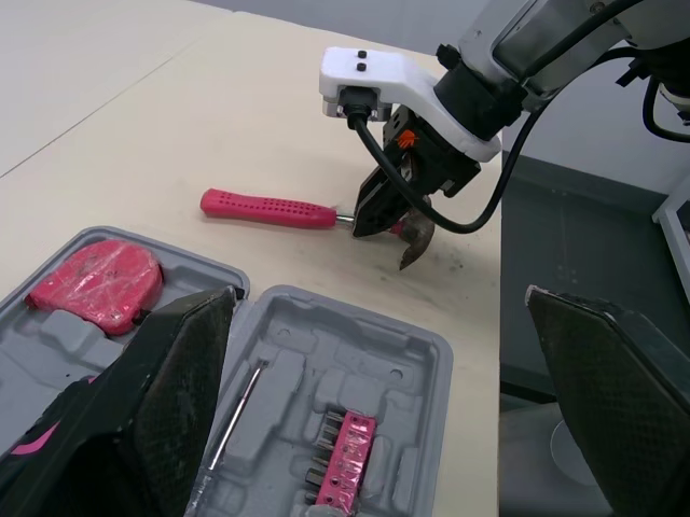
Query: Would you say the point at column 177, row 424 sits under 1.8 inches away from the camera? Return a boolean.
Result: false
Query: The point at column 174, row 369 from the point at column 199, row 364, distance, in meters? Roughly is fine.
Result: Best guess: 0.01 meters.
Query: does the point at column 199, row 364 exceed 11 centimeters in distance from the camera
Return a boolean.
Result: false
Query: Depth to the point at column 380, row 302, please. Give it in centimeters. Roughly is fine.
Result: Estimated at 29 centimeters.
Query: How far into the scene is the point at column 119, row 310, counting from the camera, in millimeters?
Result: The point at column 119, row 310 sits about 238 millimeters away.
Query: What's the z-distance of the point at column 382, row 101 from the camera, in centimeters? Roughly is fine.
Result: Close to 24 centimeters.
